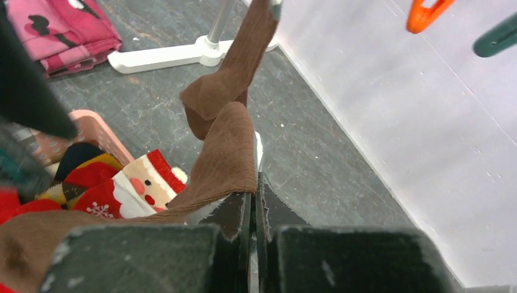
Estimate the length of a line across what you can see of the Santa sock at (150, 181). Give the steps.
Physical size ≈ 4.6 cm
Endpoints: (139, 194), (167, 163)
Size in the image = √((167 − 139)² + (194 − 163)²) = 42 px
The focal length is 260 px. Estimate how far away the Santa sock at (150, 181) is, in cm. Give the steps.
Depth = focal length × physical size ÷ size in the image = 260 × 4.6 ÷ 42 = 28.5 cm
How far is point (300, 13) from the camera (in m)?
0.620
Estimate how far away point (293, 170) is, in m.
0.515
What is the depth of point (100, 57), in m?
0.427
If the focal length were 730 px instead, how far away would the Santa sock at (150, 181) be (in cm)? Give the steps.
Depth = focal length × physical size ÷ size in the image = 730 × 4.6 ÷ 42 = 80.0 cm
